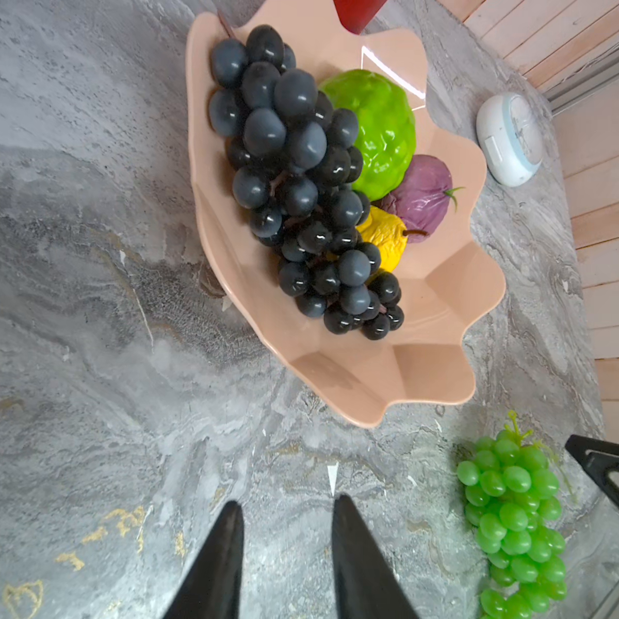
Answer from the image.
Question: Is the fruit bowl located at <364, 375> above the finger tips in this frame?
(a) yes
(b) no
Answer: (a) yes

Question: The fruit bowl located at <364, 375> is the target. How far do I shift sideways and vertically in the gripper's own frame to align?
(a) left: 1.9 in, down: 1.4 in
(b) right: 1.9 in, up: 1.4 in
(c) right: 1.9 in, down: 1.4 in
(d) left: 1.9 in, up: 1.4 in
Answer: (c) right: 1.9 in, down: 1.4 in

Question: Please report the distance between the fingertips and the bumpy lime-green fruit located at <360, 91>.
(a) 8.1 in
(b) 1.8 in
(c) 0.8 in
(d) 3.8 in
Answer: (a) 8.1 in

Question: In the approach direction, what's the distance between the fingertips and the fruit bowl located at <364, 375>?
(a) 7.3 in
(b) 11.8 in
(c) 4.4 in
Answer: (c) 4.4 in

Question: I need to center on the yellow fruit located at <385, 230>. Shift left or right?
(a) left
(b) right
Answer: (b) right

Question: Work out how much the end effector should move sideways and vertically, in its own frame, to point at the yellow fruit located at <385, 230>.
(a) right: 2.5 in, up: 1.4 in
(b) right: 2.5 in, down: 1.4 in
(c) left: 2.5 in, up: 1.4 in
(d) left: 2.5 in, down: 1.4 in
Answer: (a) right: 2.5 in, up: 1.4 in

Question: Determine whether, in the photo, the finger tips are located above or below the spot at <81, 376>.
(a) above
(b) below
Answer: (b) below

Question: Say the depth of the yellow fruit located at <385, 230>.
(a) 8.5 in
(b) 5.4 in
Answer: (a) 8.5 in

